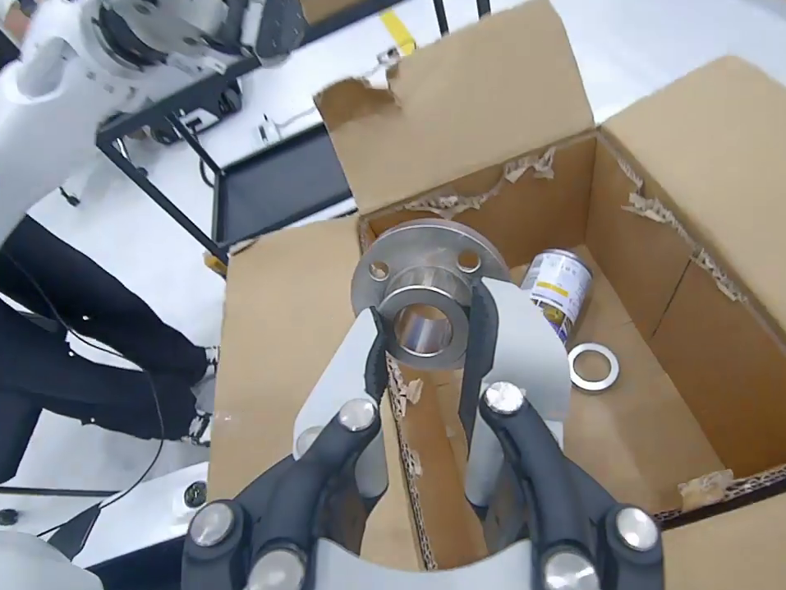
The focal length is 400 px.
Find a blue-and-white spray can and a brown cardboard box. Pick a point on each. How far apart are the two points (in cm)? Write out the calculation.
Blue-and-white spray can: at (558, 282), depth ≈ 38.4 cm
Brown cardboard box: at (745, 188), depth ≈ 26.6 cm
Gap across the image ≈ 11.9 cm
Depth gap = 38.4 - 26.6 = 11.8 cm
Straight-line distance = sqrt(gap across the image^2 + depth gap^2) = sqrt(11.9^2 + 11.8^2) = 16.8 cm
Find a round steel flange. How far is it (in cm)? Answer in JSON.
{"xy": [425, 261], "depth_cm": 13.0}
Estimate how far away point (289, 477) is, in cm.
7.4
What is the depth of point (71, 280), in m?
0.744
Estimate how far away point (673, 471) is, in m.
0.330
